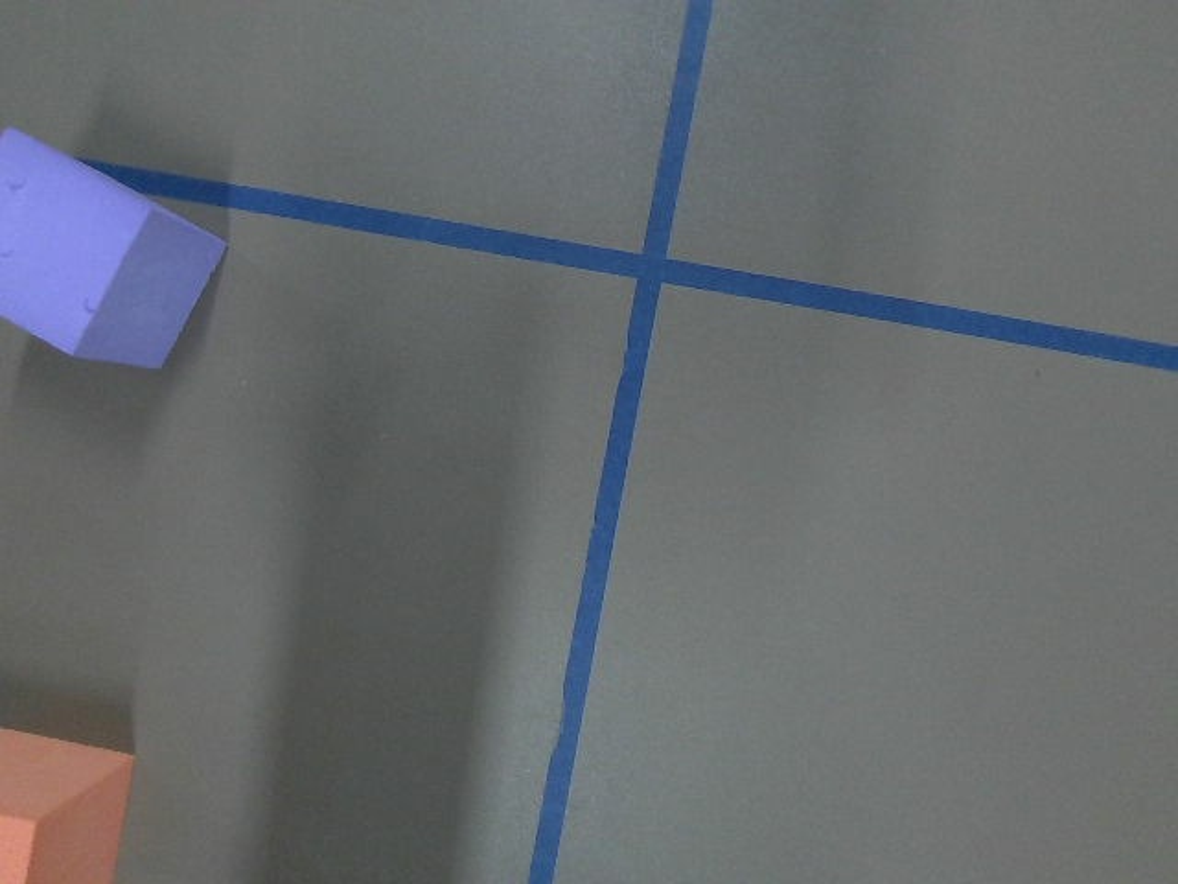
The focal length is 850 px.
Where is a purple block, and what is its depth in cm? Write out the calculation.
Position in the image: (102, 249)
Edge pixels: (34, 334), (118, 183)
Span in pixels = sqrt((118 - 34)**2 + (334 - 183)**2) = 173 px
Actual span ~ 6.1 cm
Depth = focal length * actual span / span in pixels = 850 * 6.1 / 173 = 30.0 cm
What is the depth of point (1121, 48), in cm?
35.2
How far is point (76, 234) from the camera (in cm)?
29.9
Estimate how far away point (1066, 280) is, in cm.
35.3
